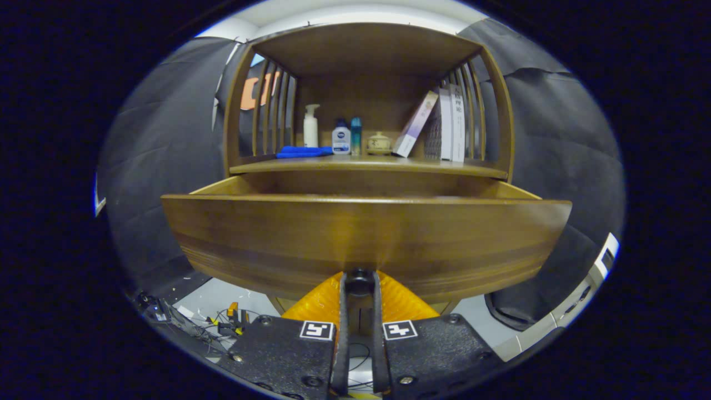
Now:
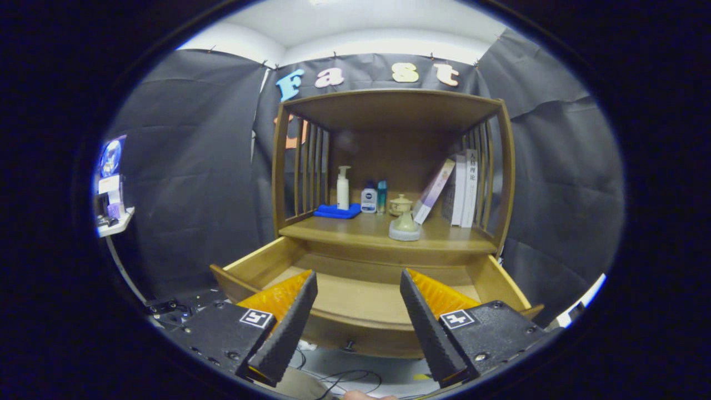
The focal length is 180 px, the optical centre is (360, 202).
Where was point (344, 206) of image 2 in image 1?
[313, 145]
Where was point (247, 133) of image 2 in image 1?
[210, 101]
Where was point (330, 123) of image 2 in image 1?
[298, 64]
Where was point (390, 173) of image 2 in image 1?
[364, 115]
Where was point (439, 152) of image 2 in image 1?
[417, 95]
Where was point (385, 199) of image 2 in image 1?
[360, 139]
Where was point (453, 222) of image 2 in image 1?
[442, 156]
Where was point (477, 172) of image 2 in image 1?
[463, 105]
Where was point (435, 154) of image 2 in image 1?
[413, 97]
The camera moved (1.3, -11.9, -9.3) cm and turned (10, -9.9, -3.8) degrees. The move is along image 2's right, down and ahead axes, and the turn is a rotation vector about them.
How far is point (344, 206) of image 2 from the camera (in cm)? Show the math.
Same point in image 1: (313, 145)
Lens distortion: too large to triangulate
Depth ≈ 65.8 cm
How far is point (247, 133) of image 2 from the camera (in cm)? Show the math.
Same point in image 1: (210, 101)
Lens distortion: too large to triangulate
Depth ≈ 99.0 cm
